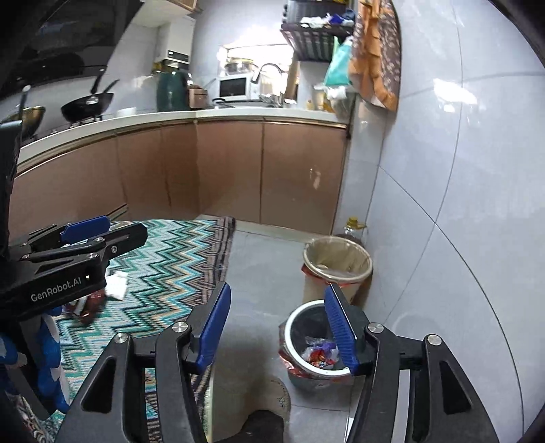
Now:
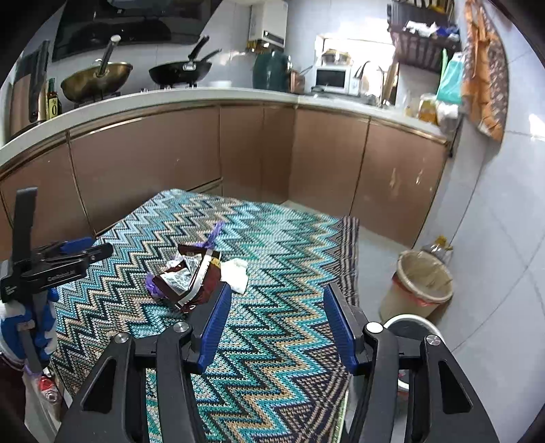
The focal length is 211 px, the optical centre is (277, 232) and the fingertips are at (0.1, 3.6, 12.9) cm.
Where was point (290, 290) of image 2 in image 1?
[159, 291]
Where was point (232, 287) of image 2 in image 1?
[113, 296]
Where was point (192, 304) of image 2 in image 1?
[86, 314]
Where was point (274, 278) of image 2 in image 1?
[148, 283]
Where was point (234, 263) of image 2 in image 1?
[117, 276]
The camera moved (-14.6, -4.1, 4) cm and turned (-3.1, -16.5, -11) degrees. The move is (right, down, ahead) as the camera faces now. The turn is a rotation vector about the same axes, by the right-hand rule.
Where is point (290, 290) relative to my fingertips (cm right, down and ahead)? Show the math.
Same point in image 1: (159, 291)
Lens distortion: too large to triangulate
Depth ≈ 33.7 cm
Right of the camera ≈ 2.1 cm
Down from the camera ≈ 9.5 cm
Offset = (right, down, depth) − fingertips = (2.1, 9.5, 33.7) − (0.1, 3.6, 12.9) = (2.0, 5.9, 20.8) cm
Between the fingers? no
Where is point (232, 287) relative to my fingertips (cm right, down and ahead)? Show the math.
Same point in image 1: (113, 296)
Lens distortion: too large to triangulate
Depth ≈ 32.2 cm
Right of the camera ≈ -7.2 cm
Down from the camera ≈ 8.8 cm
Offset = (right, down, depth) − fingertips = (-7.2, 8.8, 32.2) − (0.1, 3.6, 12.9) = (-7.3, 5.2, 19.3) cm
Between the fingers? no
